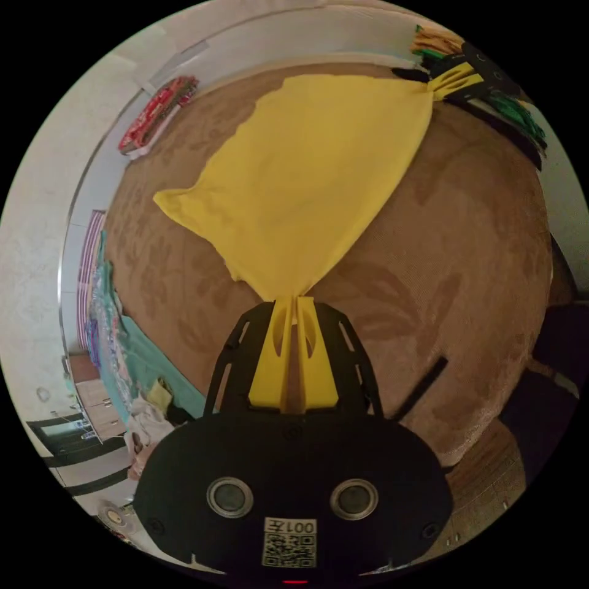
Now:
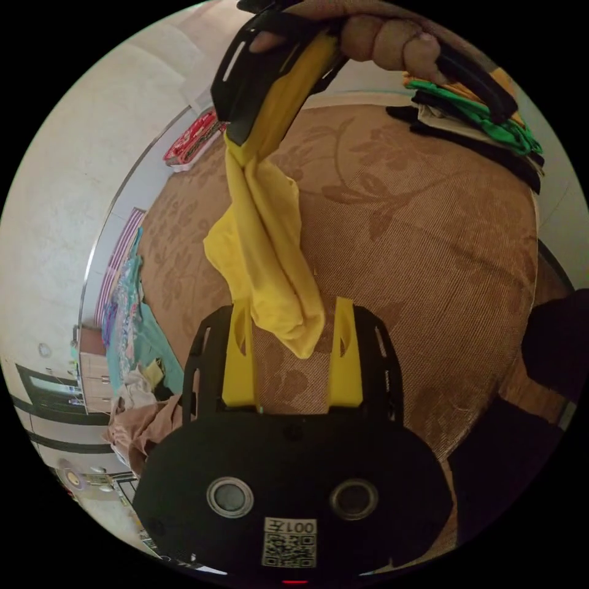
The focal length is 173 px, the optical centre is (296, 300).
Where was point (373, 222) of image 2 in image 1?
[415, 184]
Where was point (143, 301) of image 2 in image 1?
[124, 313]
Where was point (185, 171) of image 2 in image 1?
[144, 155]
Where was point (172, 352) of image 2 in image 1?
[175, 368]
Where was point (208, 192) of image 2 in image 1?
[178, 168]
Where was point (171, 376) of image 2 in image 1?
[182, 395]
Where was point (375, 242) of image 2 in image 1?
[423, 207]
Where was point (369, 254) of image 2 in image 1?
[419, 221]
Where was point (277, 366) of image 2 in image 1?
hidden
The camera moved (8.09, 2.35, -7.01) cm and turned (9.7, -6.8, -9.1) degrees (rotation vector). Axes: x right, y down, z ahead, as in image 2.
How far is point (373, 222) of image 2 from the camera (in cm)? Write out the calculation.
In image 1: (415, 184)
Lens distortion: too large to triangulate
Depth by eye: about 23.9 cm
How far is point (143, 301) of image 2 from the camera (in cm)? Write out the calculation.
In image 1: (124, 313)
Lens distortion: too large to triangulate
Depth by eye: about 57.1 cm
